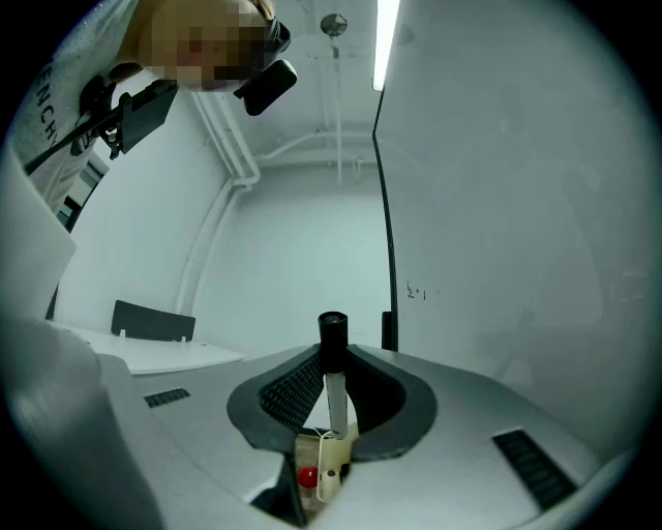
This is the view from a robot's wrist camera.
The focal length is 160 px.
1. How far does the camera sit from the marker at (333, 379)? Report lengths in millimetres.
About 99 millimetres
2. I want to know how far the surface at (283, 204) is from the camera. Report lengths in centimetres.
About 203.7 centimetres
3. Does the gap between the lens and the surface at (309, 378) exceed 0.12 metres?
No
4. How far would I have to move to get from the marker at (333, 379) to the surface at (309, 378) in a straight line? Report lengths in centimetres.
About 2.7 centimetres
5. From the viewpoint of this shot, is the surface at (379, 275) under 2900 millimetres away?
Yes
